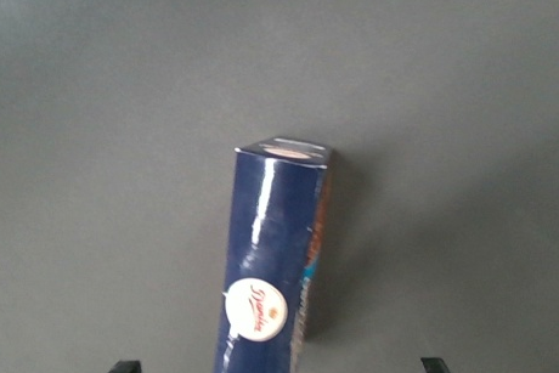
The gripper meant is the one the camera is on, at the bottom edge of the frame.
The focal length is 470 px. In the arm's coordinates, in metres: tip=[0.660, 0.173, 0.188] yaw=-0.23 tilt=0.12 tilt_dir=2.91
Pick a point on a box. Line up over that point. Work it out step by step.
Box: at (270, 287)
Where the gripper would land: (301, 292)
Gap right in the picture ≈ -0.014 m
Gap up in the picture ≈ 0.006 m
Picture right, in the arm's axes = (cos(yaw), sin(yaw)) = (cos(-0.23), sin(-0.23)) = (0.974, -0.228)
Picture up, in the arm's axes = (-sin(yaw), cos(yaw)) = (0.228, 0.974)
Move = gap right * picture right + gap up * picture up = -0.014 * (0.974, -0.228) + 0.006 * (0.228, 0.974) = (-0.012, 0.009) m
New position = tip + move = (0.660, 0.173) + (-0.012, 0.009) = (0.648, 0.182) m
Length of the move = sqrt((-0.012)^2 + 0.009^2) = 0.015 m
Lined up already (within 0.02 m)? 0.015 < 0.02, so yes
